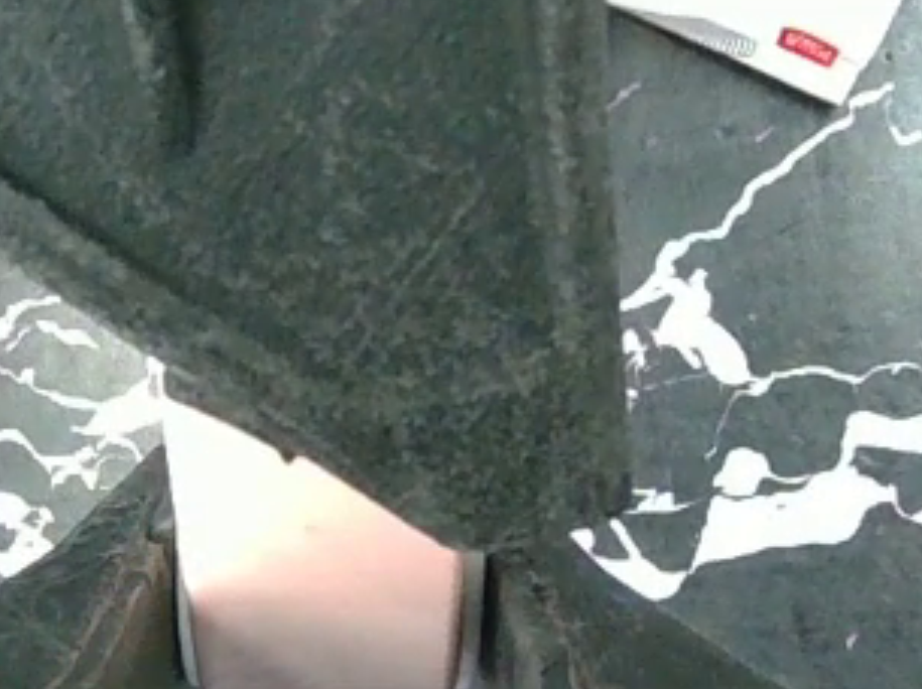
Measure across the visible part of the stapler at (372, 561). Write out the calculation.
True span ≈ 2.7 cm
Edges: (180, 558), (482, 564)
Span in pixels = √((482 − 180)² + (564 − 558)²) = 302 px
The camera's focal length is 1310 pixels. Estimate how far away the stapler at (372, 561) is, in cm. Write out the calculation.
Depth = focal length × true span / span in pixels = 1310 × 2.7 / 302 = 11.7 cm
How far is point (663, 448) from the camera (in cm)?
21.2
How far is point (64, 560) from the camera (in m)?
0.11
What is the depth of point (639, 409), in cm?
21.3
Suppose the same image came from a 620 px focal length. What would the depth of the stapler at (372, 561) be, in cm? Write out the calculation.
Depth = focal length × true span / span in pixels = 620 × 2.7 / 302 = 5.5 cm
